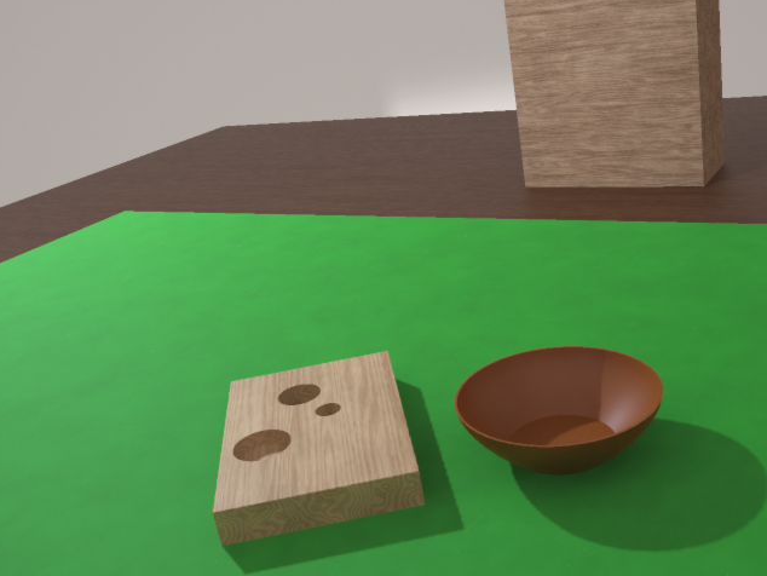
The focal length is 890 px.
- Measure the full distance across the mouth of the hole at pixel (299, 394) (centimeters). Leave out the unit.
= 4
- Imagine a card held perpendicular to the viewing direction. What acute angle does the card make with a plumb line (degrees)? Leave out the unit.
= 20
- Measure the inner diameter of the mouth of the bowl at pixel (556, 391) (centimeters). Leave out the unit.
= 15
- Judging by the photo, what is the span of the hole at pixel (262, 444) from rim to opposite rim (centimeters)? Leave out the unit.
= 5
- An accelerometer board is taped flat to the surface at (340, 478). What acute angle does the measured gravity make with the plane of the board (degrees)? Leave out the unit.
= 90
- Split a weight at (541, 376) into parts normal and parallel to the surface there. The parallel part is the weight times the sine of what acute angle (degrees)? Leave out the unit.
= 53
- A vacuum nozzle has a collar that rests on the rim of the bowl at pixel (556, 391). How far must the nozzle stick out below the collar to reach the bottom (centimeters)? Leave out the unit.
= 5
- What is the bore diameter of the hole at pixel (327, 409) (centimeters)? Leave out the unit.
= 2
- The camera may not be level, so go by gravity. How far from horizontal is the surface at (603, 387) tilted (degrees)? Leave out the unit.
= 49
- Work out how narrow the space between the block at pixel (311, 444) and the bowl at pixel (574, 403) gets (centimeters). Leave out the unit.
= 4
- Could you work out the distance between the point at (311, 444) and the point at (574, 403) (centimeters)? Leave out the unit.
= 22
